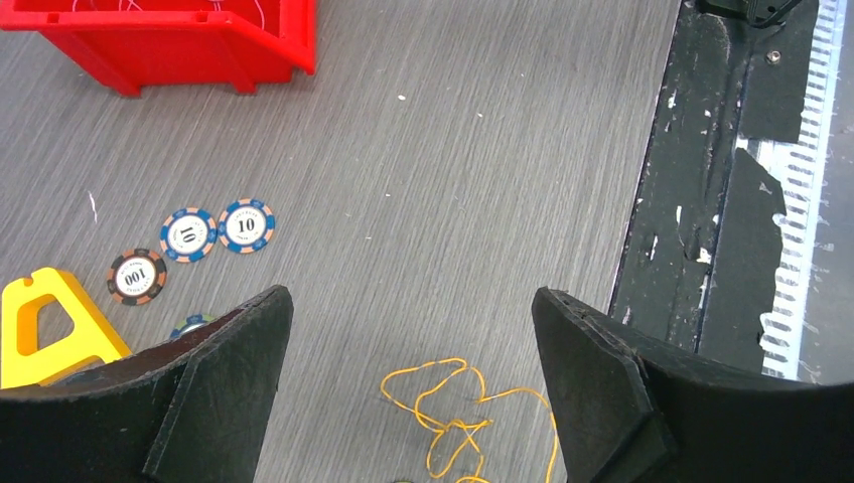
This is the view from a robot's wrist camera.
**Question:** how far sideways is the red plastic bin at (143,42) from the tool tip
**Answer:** 18 cm to the left, approximately.

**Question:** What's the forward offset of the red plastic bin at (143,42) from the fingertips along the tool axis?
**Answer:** Approx. 20 cm.

